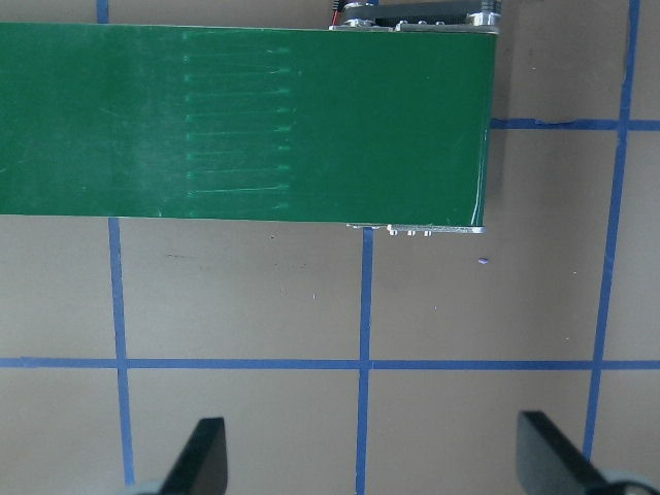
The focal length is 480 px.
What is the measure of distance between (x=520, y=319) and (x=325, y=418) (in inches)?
8.82

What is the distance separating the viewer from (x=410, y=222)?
38.8cm

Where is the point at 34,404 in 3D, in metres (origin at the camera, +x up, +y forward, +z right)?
(-0.163, 0.490, -0.310)

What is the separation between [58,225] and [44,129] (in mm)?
116

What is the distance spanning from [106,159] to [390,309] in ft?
0.949

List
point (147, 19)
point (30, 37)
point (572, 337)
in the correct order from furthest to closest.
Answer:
point (572, 337) > point (147, 19) > point (30, 37)

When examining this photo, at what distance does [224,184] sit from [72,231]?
18.5cm

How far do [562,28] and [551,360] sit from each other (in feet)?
1.055

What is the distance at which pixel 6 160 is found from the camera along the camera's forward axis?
0.379 meters

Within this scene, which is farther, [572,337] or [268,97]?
[572,337]

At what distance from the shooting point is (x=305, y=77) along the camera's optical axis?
37.2 cm

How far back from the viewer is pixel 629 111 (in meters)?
0.448

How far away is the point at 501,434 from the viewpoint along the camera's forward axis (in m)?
0.502

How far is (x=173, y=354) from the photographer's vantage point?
483mm

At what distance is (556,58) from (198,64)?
0.319m

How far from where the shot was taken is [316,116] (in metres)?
0.376

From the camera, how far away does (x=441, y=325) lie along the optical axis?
48.1 cm

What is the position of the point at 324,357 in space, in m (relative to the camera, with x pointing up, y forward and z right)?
(-0.112, 0.485, -0.010)

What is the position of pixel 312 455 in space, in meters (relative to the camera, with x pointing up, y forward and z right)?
(-0.220, 0.504, -0.022)

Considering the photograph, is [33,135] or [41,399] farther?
[41,399]

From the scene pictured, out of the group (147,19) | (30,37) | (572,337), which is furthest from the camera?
(572,337)

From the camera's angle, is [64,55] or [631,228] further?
[631,228]

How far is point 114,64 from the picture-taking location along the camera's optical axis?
36.9 cm
